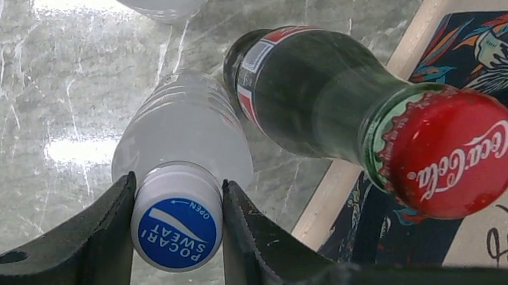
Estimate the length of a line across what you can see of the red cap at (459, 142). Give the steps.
True span ≈ 2.7 cm
Endpoints: (407, 205), (495, 100)
Apparent span = √((495 − 407)² + (205 − 100)²) = 137 px
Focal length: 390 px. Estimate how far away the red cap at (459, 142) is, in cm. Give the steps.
Depth = focal length × true span / apparent span = 390 × 2.7 / 137 = 7.7 cm
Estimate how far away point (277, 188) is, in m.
0.341
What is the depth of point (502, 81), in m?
0.197
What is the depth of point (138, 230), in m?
0.119
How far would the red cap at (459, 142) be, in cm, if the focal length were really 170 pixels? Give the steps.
Depth = focal length × true span / apparent span = 170 × 2.7 / 137 = 3.4 cm
